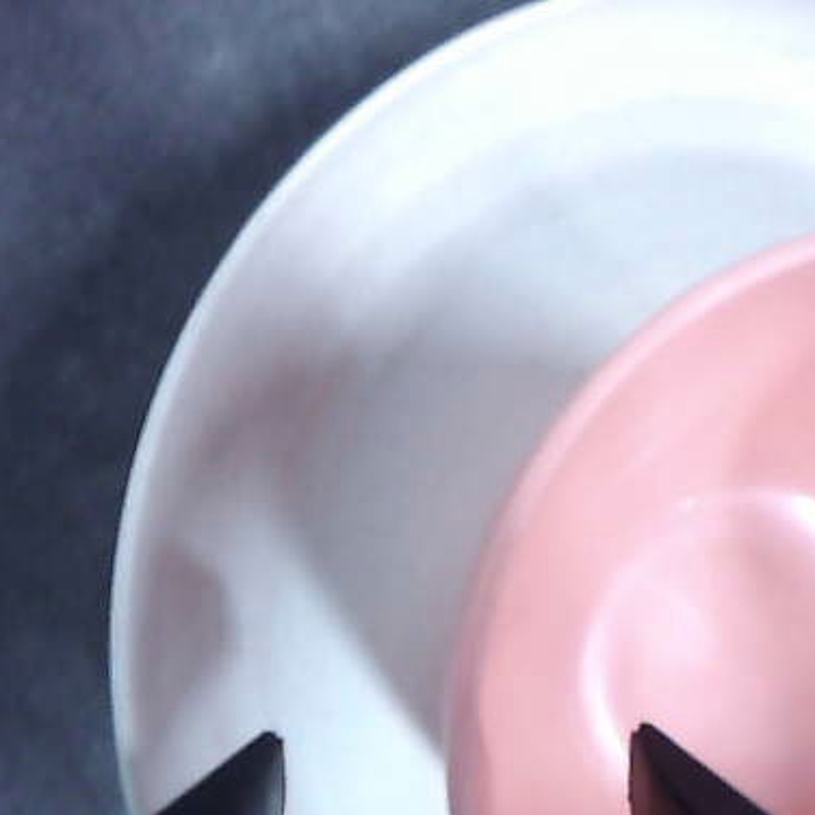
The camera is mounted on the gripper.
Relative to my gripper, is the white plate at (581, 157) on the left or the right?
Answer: right
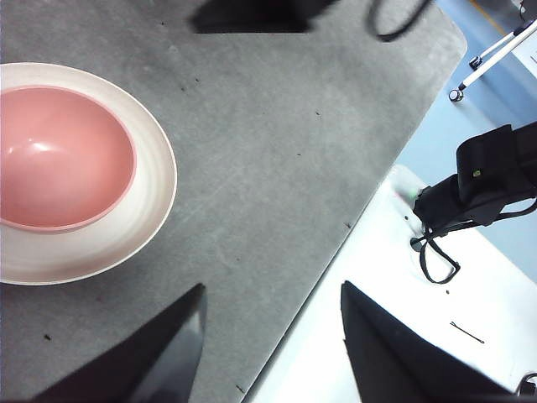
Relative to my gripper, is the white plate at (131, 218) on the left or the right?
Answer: left
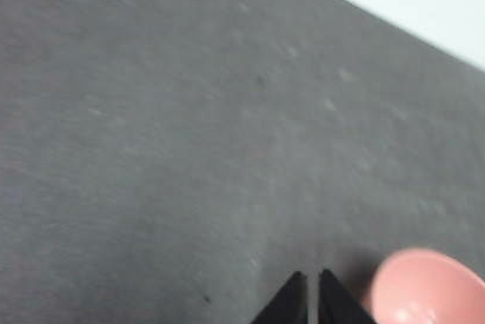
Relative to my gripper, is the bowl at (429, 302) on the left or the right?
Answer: right
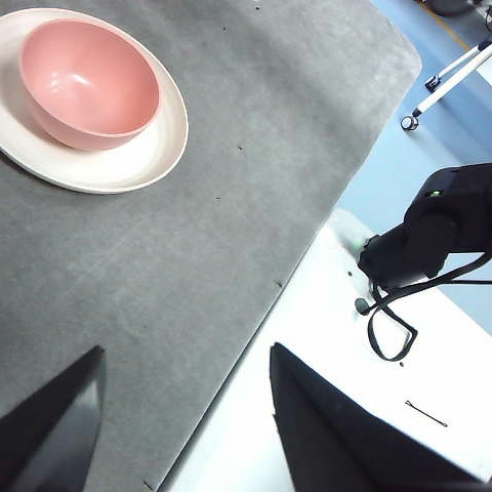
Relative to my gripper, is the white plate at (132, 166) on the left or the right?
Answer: left
